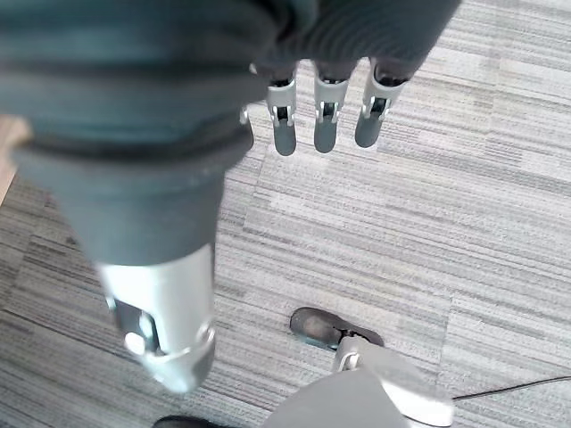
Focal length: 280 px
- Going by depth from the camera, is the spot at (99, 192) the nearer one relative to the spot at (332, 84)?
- Yes
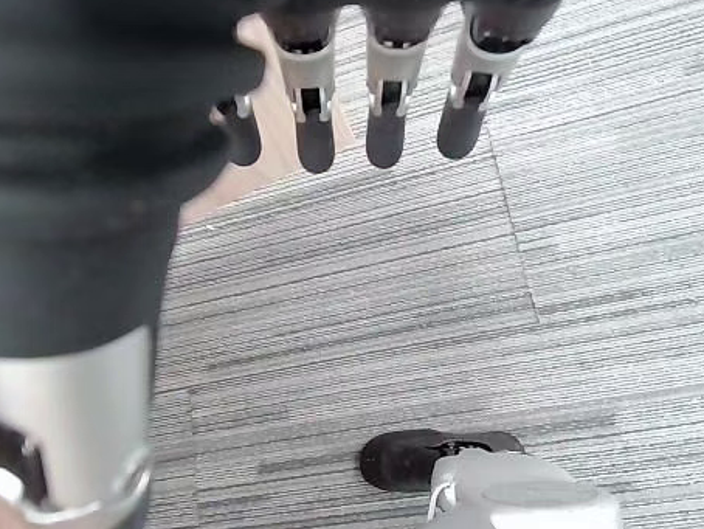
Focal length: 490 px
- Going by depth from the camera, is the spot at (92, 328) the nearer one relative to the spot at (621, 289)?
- Yes
